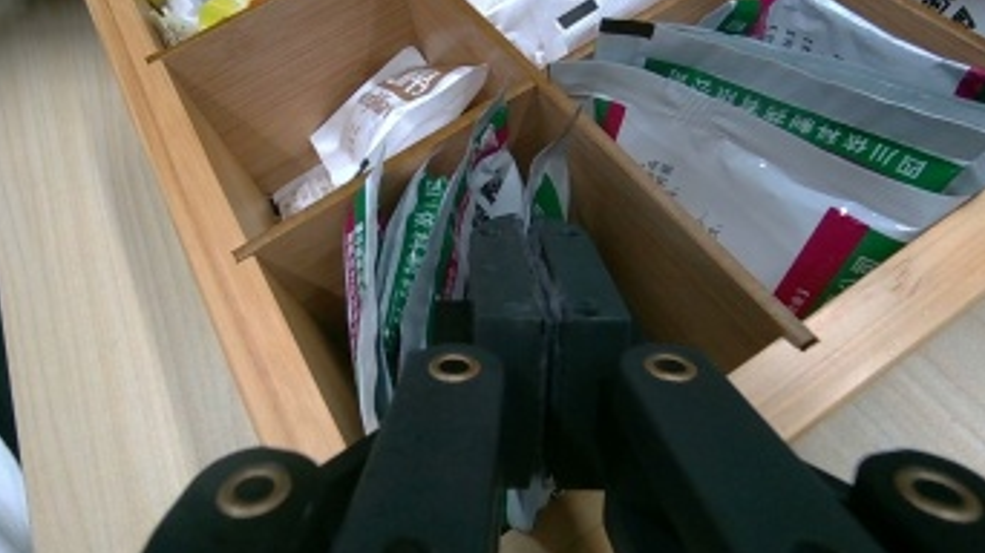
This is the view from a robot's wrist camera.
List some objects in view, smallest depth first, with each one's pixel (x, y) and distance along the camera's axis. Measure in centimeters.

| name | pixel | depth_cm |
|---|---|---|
| clear plastic packet | [407, 243] | 11.0 |
| clear plastic packet | [361, 231] | 11.6 |
| clear plastic packet | [799, 217] | 11.6 |
| clear plastic packet | [410, 99] | 15.6 |

